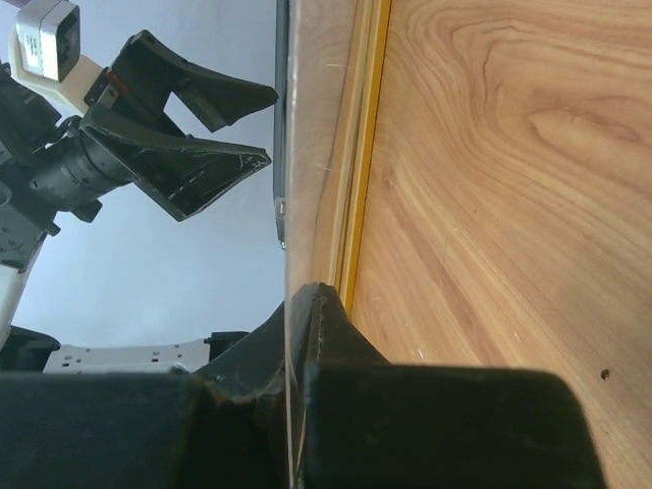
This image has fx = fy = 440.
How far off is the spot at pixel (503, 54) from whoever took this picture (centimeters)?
About 16.7 centimeters from the camera.
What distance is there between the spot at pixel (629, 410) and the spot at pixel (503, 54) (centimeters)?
I'd say 12.9 centimeters.
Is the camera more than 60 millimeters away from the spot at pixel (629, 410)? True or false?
true
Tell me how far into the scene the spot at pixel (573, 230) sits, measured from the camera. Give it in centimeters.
Its depth is about 13.1 centimeters.
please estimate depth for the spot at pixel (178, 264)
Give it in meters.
Approximately 0.853 meters.
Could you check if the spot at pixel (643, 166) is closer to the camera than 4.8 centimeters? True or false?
false
